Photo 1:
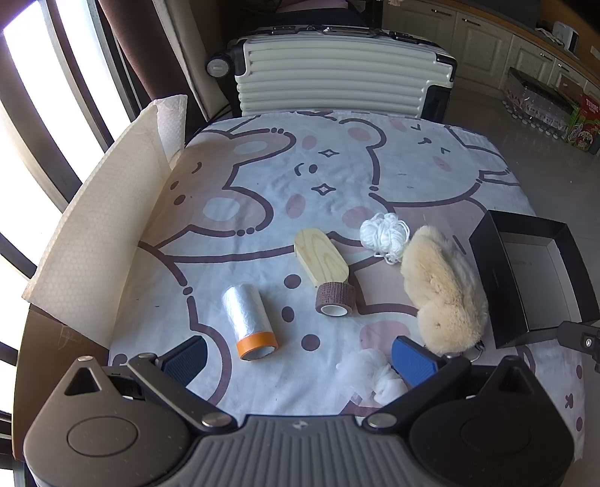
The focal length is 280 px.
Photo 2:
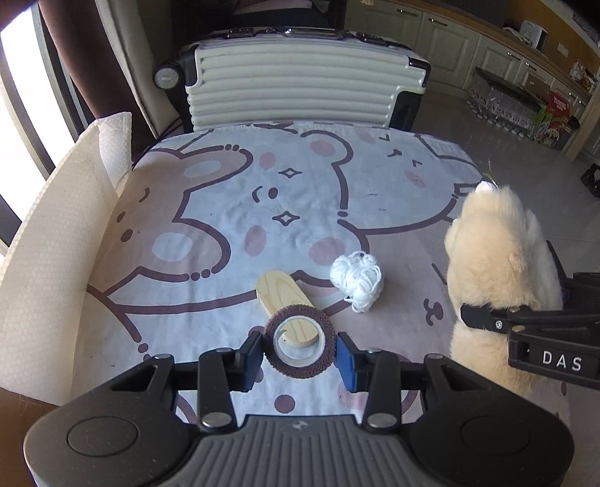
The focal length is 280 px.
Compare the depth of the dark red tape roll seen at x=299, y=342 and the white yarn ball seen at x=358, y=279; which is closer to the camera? dark red tape roll
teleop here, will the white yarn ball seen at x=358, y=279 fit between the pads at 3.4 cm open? No
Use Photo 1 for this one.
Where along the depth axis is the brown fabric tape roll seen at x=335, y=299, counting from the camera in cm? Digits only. 29.2
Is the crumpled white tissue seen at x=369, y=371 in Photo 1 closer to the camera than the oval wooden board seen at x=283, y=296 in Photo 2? Yes
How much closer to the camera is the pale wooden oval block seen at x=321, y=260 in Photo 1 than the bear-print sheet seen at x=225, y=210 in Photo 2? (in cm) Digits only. 5.1
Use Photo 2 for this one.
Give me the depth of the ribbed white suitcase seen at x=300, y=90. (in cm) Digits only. 45.4
